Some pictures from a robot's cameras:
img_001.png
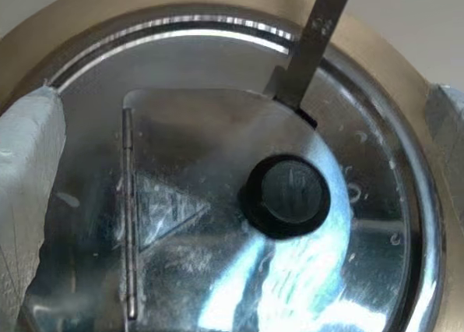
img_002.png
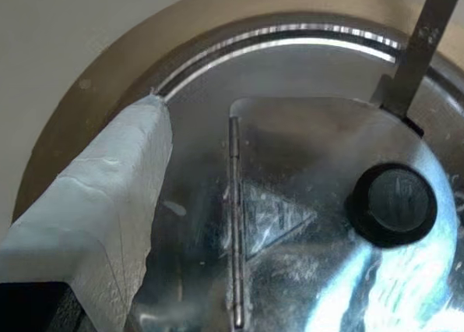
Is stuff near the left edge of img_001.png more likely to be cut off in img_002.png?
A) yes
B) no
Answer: B) no
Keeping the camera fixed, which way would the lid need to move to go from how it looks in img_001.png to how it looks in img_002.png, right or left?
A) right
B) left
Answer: A) right
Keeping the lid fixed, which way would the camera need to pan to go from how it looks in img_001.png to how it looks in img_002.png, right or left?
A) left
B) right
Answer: A) left
